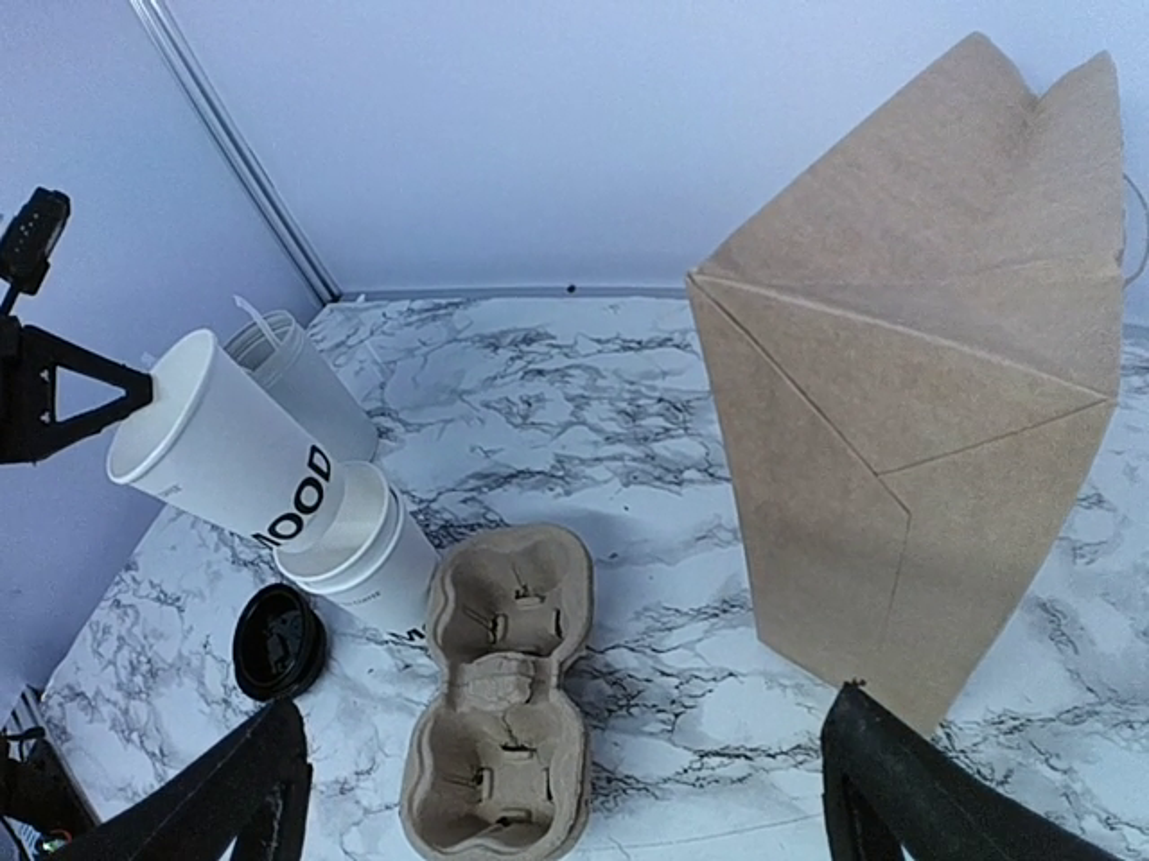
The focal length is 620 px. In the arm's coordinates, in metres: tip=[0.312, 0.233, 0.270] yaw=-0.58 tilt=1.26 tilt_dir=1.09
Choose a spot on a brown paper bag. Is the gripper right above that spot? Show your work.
Brown paper bag: pixel (934, 359)
Going straight down, the gripper lands at: (721, 853)
Error right in the image ≈ 0.090 m
Error up in the image ≈ 0.069 m
Image right, in the arm's axes = (cos(yaw), sin(yaw)) = (cos(-0.58), sin(-0.58)) = (0.836, -0.548)
Image up, in the arm's axes = (-sin(yaw), cos(yaw)) = (0.548, 0.836)
Move = error right × image right + error up × image up = 0.090 × (0.836, -0.548) + 0.069 × (0.548, 0.836) = (0.113, 0.008) m
Target = tip + move = (0.312, 0.233) + (0.113, 0.008) = (0.425, 0.241) m
Distance to move = √(0.113² + 0.008²) = 0.113 m
Lined up (within 0.02 m)? 0.113 ≥ 0.02, so no
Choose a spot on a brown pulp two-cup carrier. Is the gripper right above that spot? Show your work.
Brown pulp two-cup carrier: pixel (499, 709)
Going straight down, the gripper lands at: (721, 853)
Error right in the image ≈ -0.106 m
Error up in the image ≈ 0.085 m
Image right, in the arm's axes = (cos(yaw), sin(yaw)) = (cos(-0.58), sin(-0.58)) = (0.836, -0.548)
Image up, in the arm's axes = (-sin(yaw), cos(yaw)) = (0.548, 0.836)
Move = error right × image right + error up × image up = -0.106 × (0.836, -0.548) + 0.085 × (0.548, 0.836) = (-0.042, 0.129) m
Target = tip + move = (0.312, 0.233) + (-0.042, 0.129) = (0.270, 0.362) m
Distance to move = √((-0.042)² + 0.129²) = 0.136 m
Lined up (within 0.02 m)? 0.136 ≥ 0.02, so no
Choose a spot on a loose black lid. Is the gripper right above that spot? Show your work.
Loose black lid: pixel (279, 639)
Going straight down, the gripper lands at: (721, 853)
Error right in the image ≈ -0.316 m
Error up in the image ≈ 0.165 m
Image right, in the arm's axes = (cos(yaw), sin(yaw)) = (cos(-0.58), sin(-0.58)) = (0.836, -0.548)
Image up, in the arm's axes = (-sin(yaw), cos(yaw)) = (0.548, 0.836)
Move = error right × image right + error up × image up = -0.316 × (0.836, -0.548) + 0.165 × (0.548, 0.836) = (-0.174, 0.311) m
Target = tip + move = (0.312, 0.233) + (-0.174, 0.311) = (0.138, 0.544) m
Distance to move = √((-0.174)² + 0.311²) = 0.356 m
Lined up (within 0.02 m)? 0.356 ≥ 0.02, so no
